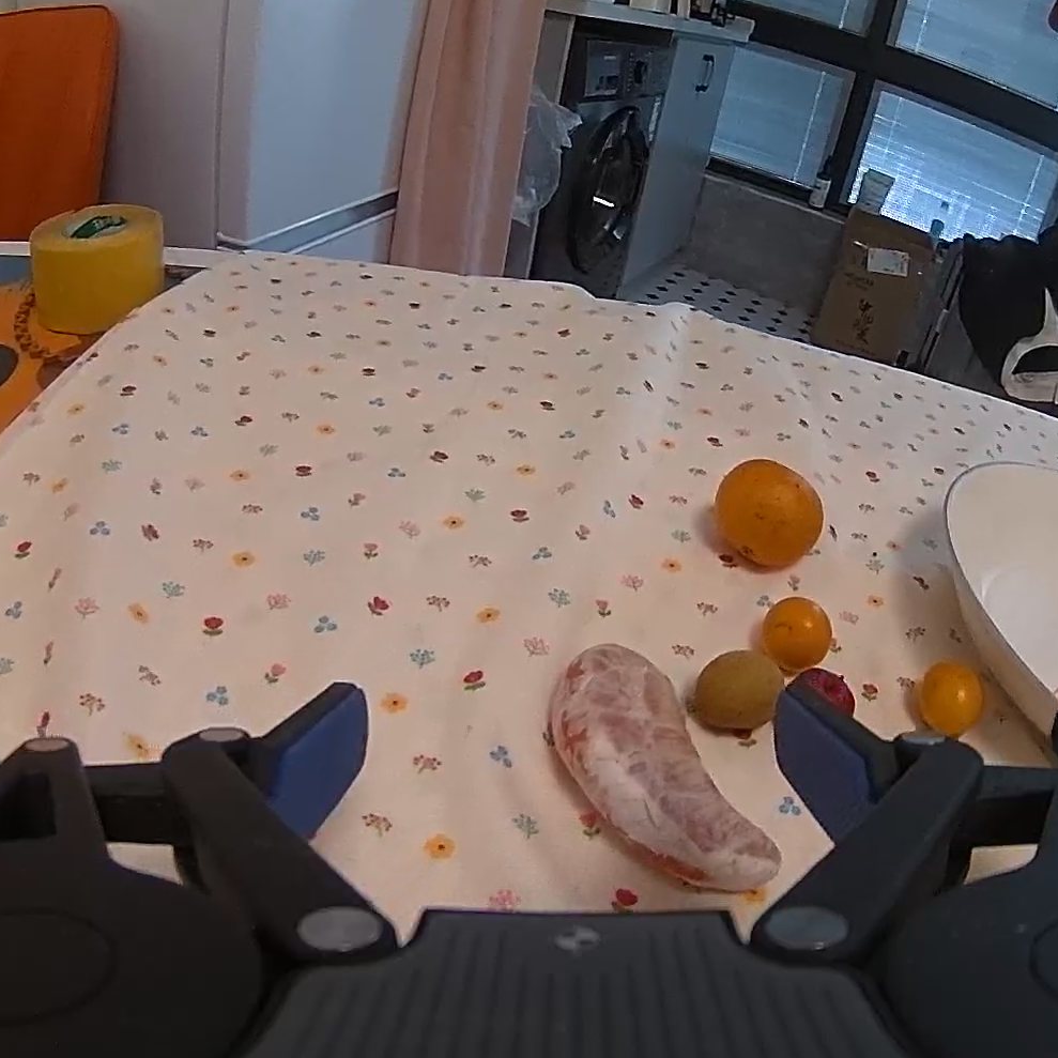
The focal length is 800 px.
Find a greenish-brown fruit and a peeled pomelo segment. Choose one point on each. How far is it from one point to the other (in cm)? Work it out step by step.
Greenish-brown fruit: at (732, 689), depth: about 23.9 cm
Peeled pomelo segment: at (657, 772), depth: about 20.7 cm
Difference in the image plane: about 3.1 cm
Depth difference = 23.9 - 20.7 = 3.2 cm
Distance = sqrt(difference in the image plane^2 + depth difference^2) = sqrt(3.1^2 + 3.2^2) = 4.5 cm
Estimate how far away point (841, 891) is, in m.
0.06
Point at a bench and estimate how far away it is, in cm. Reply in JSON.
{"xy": [326, 477], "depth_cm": 30.9}
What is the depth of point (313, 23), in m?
0.79
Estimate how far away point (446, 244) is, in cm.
120.9
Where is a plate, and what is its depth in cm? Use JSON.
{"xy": [1042, 530], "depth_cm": 35.0}
